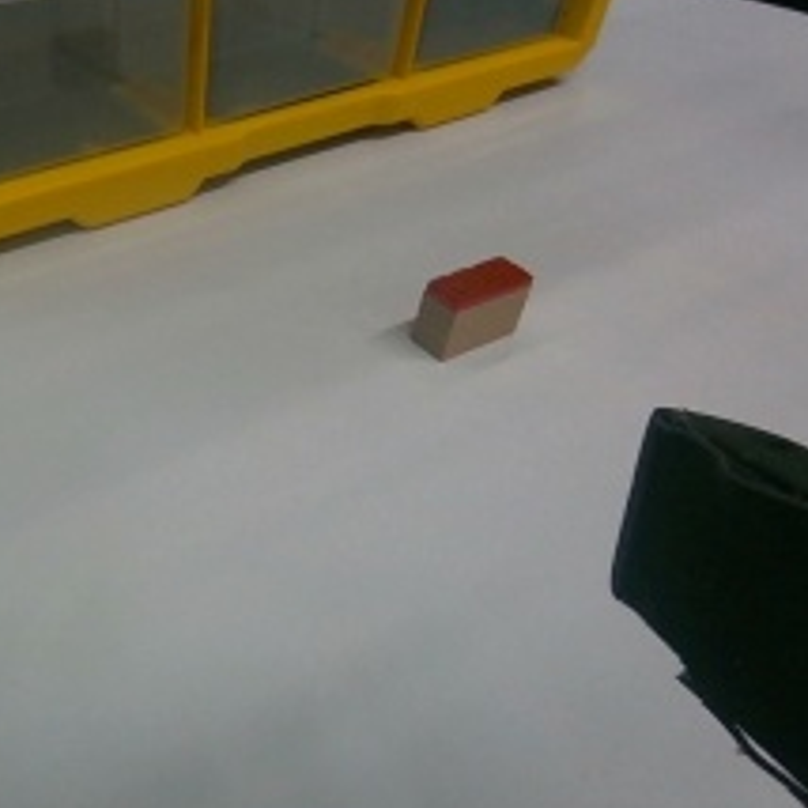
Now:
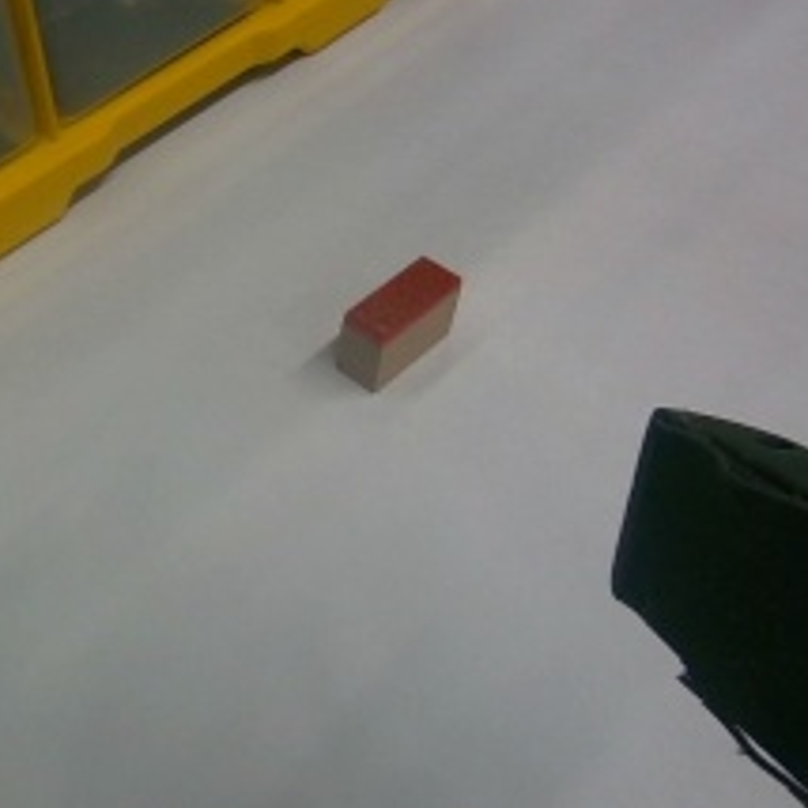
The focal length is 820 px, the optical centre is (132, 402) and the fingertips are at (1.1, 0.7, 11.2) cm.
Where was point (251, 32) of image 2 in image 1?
[375, 93]
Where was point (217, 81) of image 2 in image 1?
[339, 127]
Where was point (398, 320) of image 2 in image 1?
[474, 295]
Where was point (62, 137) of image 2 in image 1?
[204, 133]
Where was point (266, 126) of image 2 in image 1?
[374, 171]
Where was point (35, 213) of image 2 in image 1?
[168, 189]
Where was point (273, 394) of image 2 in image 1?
[351, 348]
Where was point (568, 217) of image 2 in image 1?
[632, 272]
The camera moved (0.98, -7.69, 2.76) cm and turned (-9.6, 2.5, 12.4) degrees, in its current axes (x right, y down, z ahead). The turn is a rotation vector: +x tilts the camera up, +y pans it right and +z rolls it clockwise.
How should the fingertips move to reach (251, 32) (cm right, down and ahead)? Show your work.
Same point in image 1: (375, 93)
Lens distortion: small
Corrected for the turn = (375, 93) rotated by (9.6, -2.5, -12.4) degrees = (264, -117)
Parallax in y = -117 − 32 = -149 px
Pixels from centre = -117 − 402 = -519 px
Depth = (focal length × move down − pixels from centre × move ahead) ÷ parallax = (820 × (-7.69) − (-519) × 2.76) ÷ (-149) = (-6305.8 − (-1432.44)) ÷ (-149) = -4873.36 ÷ (-149) = 32.7 cm
Right of the camera = (x − centre x) × depth ÷ focal length = (251 − 132) × 32.7 ÷ 820 = 4.7 cm
Down from the camera = (y − centre y) × depth ÷ focal length = (32 − 402) × 32.7 ÷ 820 = -14.8 cm
Offset = (right, down, depth) − fingertips = (4.7, -14.8, 32.7) − (1.1, 0.7, 11.2) = (3.6, -15.5, 21.5) cm
Between the fingers? no
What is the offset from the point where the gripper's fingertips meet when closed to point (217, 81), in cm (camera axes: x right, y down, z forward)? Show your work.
Same point in image 1: (339, 127)
Lens distortion: small
Corrected for the turn = (339, 127) rotated by (9.6, -2.5, -12.4) degrees = (233, -71)
Parallax in y = -71 − 81 = -152 px
Pixels from centre = -71 − 402 = -473 px
Depth = (focal length × move down − pixels from centre × move ahead) ÷ parallax = (820 × (-7.69) − (-473) × 2.76) ÷ (-152) = (-6305.8 − (-1305.48)) ÷ (-152) = -5000.32 ÷ (-152) = 32.9 cm
Right of the camera = (x − centre x) × depth ÷ focal length = (217 − 132) × 32.9 ÷ 820 = 3.4 cm
Down from the camera = (y − centre y) × depth ÷ focal length = (81 − 402) × 32.9 ÷ 820 = -12.9 cm
Offset = (right, down, depth) − fingertips = (3.4, -12.9, 32.9) − (1.1, 0.7, 11.2) = (2.3, -13.6, 21.7) cm
Between the fingers? no
